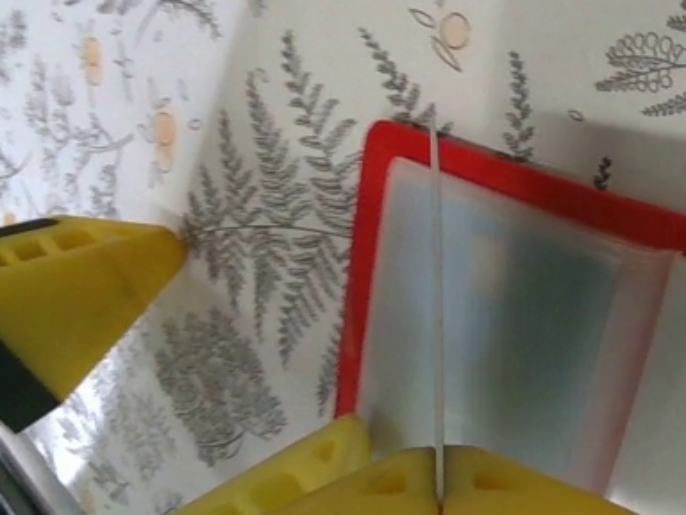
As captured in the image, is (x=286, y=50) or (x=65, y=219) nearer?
(x=286, y=50)

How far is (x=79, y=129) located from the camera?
28.7 cm

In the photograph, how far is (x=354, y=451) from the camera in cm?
15.7

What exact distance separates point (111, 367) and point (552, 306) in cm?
22.2

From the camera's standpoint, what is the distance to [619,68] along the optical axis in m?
0.116

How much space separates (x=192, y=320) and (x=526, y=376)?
0.463 ft

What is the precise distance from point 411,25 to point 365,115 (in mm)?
25

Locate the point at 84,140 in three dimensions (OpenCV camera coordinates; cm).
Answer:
(-10.0, -4.6, 28.5)

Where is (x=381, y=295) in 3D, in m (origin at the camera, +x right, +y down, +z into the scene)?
(0.009, 0.009, 0.158)

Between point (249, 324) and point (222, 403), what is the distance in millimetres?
35

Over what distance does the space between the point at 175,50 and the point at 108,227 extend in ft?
0.194

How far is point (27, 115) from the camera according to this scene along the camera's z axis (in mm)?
326

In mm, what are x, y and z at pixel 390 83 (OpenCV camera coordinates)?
(11, -40, 157)

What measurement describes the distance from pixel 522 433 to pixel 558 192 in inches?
1.84

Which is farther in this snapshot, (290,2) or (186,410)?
(186,410)

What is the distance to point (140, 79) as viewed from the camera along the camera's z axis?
0.800ft

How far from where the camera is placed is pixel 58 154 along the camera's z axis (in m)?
0.307

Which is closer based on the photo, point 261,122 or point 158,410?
point 261,122

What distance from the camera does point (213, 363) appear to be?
23.7cm

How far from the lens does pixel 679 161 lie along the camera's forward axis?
0.110 meters

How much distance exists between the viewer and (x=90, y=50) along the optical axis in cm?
27.0

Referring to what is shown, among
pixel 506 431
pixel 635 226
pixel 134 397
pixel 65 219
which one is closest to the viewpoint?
pixel 635 226

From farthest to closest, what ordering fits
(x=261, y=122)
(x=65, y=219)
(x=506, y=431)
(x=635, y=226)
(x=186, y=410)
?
(x=186, y=410) > (x=65, y=219) > (x=261, y=122) > (x=506, y=431) > (x=635, y=226)
